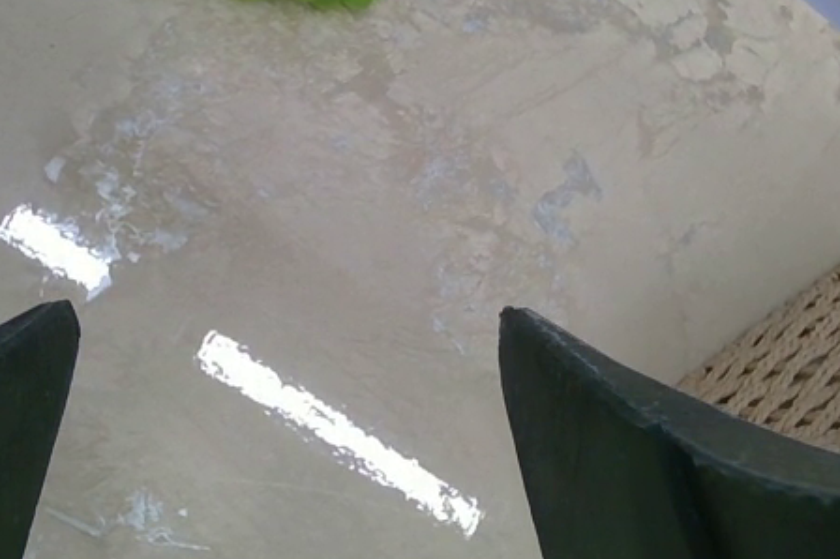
Q: fingertips to the wicker basket at (820, 374), forward component along the tool axis only (mm)? Roughly is fine. Digits only.
A: 91
Q: Determine whether the wicker basket at (820, 374) is positioned to the right of the gripper in the frame.
A: Yes
